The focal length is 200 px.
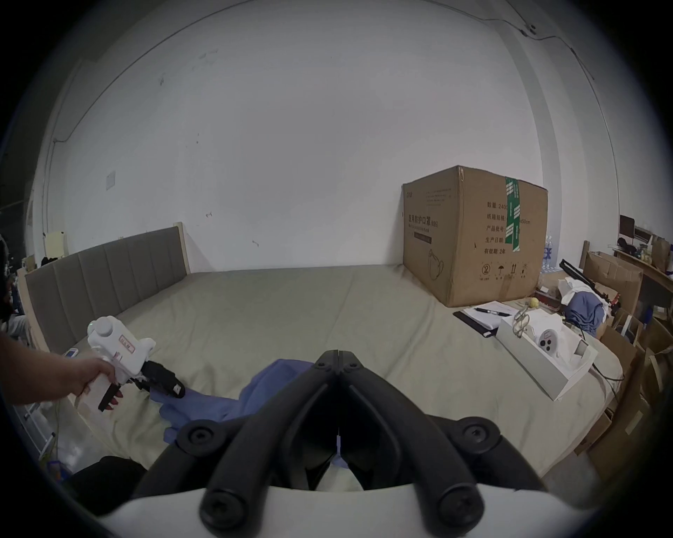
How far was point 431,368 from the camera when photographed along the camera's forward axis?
0.374 m

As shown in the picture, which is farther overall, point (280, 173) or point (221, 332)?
point (280, 173)

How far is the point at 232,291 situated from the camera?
2.755 feet

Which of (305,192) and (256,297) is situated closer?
(256,297)

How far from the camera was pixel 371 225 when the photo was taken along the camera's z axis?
1159 mm

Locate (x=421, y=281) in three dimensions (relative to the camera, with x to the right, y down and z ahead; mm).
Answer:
(411, 56, 899)

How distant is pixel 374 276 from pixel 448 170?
23.65 inches

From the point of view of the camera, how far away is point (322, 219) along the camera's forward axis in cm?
114.9

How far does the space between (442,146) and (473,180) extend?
73.8cm

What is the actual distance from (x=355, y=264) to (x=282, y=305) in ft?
2.061

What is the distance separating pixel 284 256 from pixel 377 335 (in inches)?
33.86

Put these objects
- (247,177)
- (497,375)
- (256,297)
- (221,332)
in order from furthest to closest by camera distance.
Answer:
(247,177) > (256,297) > (221,332) > (497,375)

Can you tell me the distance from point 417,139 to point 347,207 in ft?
2.093

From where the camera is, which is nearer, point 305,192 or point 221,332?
point 221,332

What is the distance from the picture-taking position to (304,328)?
56.2 centimetres

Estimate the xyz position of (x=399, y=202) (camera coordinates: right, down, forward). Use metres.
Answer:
(0.379, -0.400, 1.120)

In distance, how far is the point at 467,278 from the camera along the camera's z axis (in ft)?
1.994

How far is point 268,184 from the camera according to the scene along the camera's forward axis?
3.562ft

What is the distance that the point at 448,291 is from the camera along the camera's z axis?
2.099 feet

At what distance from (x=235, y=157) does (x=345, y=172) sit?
707mm

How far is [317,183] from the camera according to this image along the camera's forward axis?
3.571ft

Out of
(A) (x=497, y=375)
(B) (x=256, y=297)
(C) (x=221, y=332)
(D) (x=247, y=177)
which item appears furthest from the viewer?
(D) (x=247, y=177)

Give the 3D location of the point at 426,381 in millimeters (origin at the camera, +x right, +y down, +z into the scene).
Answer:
(185, 229, 340)
